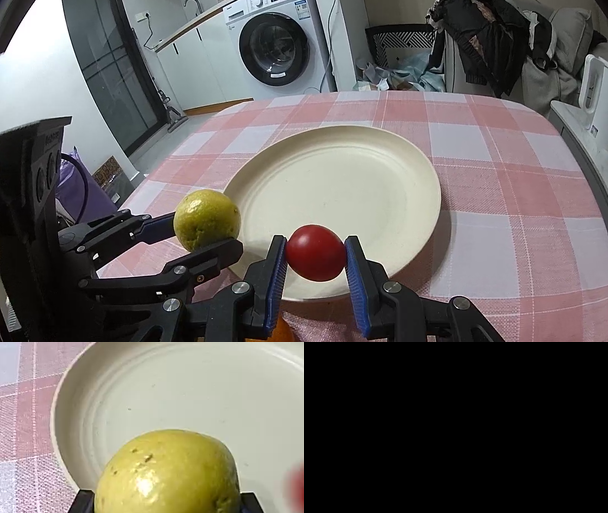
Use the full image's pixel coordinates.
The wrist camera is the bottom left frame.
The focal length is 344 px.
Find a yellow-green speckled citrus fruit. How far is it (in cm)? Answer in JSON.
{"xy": [167, 502], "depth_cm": 9.1}
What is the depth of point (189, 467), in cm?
9.7
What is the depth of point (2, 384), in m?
0.24
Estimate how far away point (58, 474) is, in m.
0.18
